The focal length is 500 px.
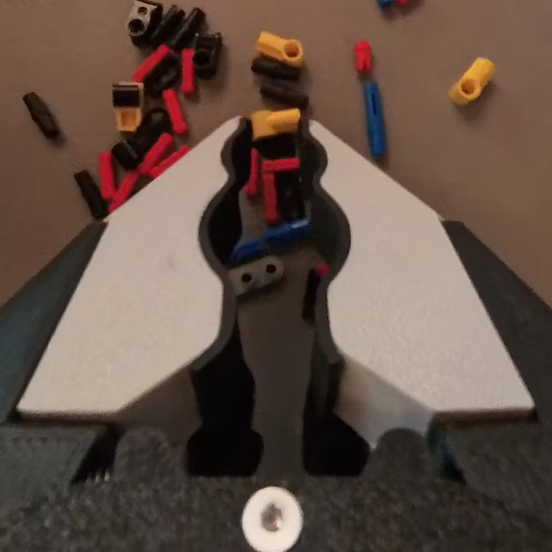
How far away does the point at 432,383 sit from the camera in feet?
0.231

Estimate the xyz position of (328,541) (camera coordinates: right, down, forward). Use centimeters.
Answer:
(0.5, 2.5, 5.4)

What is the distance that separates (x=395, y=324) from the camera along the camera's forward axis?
0.254 ft

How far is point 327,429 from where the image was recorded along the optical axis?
163 millimetres

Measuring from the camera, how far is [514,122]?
159mm

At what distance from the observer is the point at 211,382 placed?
0.246 ft

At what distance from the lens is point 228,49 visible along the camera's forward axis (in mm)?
160

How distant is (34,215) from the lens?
0.163 m

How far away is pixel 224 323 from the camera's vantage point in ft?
0.255

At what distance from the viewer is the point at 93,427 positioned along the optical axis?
0.223 ft
